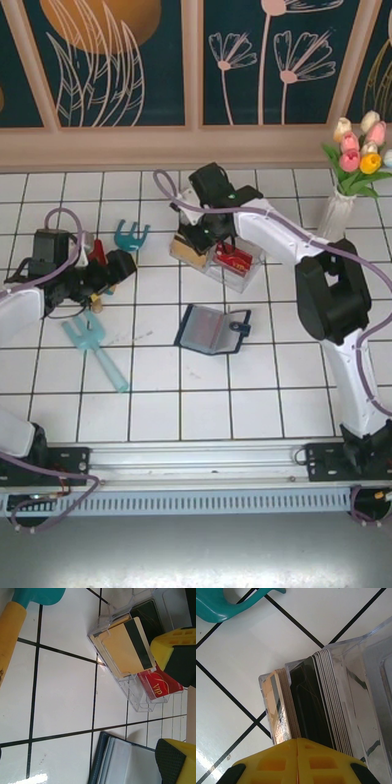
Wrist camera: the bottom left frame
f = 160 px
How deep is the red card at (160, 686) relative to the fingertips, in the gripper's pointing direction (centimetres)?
Around 19.3cm forward.
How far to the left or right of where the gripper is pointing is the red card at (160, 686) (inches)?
Roughly 6.0in right.
